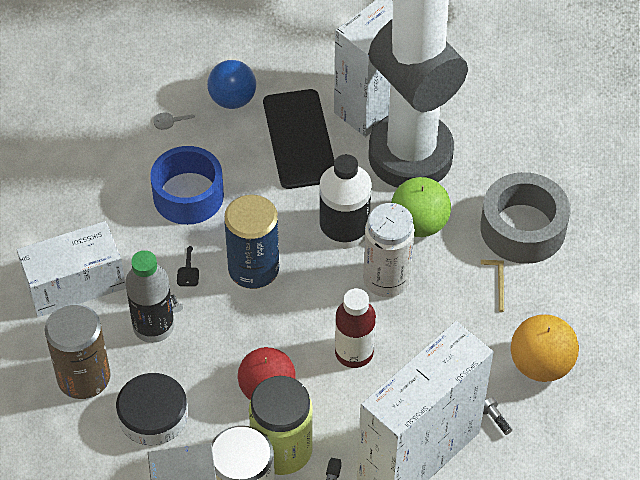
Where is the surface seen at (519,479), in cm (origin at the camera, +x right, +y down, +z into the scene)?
(23.7, 28.5, 199.1)

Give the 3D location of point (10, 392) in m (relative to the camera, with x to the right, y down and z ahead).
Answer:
(-0.380, 0.187, 2.056)

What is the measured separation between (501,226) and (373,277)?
0.594 feet

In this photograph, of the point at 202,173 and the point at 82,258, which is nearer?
the point at 82,258

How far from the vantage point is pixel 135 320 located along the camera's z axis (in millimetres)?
2067

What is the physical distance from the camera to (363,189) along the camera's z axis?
6.898 feet

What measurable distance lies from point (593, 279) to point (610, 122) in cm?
26.2

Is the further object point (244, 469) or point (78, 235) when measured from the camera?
point (78, 235)

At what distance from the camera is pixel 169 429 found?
199.3 cm

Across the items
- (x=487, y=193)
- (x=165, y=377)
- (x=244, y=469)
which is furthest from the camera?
(x=487, y=193)

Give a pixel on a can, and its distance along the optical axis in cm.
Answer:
(77, 351), 195.4 cm

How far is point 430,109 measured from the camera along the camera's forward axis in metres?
2.107

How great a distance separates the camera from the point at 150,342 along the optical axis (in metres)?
2.097

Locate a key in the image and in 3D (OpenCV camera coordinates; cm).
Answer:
(188, 272), at (-16.9, 4.2, 215.4)

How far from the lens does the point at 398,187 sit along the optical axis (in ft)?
7.122

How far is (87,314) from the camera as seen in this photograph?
1.977m

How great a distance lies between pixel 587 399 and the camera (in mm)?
2053

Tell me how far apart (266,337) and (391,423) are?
0.331 meters

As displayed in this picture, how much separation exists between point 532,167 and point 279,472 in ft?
1.873
